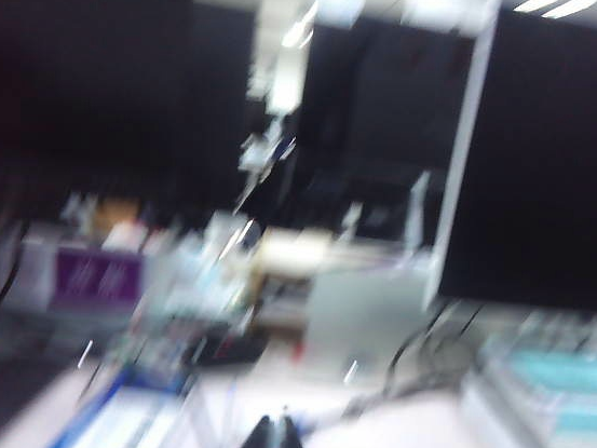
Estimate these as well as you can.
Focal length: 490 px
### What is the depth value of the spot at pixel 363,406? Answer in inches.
Roughly 25.5 inches from the viewpoint.

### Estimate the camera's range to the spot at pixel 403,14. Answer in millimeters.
About 826 millimeters.

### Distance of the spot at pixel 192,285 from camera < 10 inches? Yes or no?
No

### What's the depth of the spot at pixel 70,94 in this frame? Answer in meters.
I'd estimate 0.494 meters.

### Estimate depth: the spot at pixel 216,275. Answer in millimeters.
Its depth is about 830 millimeters.

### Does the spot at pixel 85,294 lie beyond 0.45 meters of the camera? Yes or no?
Yes

